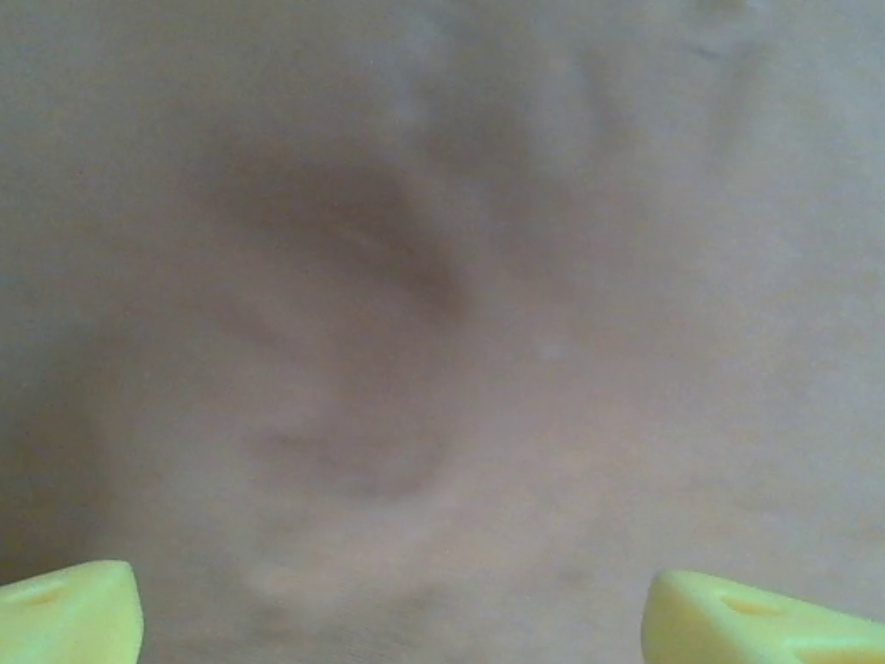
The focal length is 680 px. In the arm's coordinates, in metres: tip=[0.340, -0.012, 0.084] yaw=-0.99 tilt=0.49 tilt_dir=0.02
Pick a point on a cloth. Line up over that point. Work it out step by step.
Cloth: at (400, 276)
Spot straight below the gripper: (315, 489)
Offset right in the image ≈ 0.022 m
Offset up in the image ≈ 0.049 m
Image right, in the arm's axes = (cos(yaw), sin(yaw)) = (cos(-0.99), sin(-0.99)) = (0.549, -0.836)
Image up, in the arm's axes = (-sin(yaw), cos(yaw)) = (0.836, 0.549)
Move = offset right · image right + offset up · image up = 0.022 · (0.549, -0.836) + 0.049 · (0.836, 0.549) = (0.053, 0.009) m
Goal = tip + move = (0.340, -0.012) + (0.053, 0.009) = (0.393, -0.003) m
Length of the move = √(0.053² + 0.009²) = 0.054 m
Lined up to begin with (within 0.02 m)? 0.054 ≥ 0.02, so no
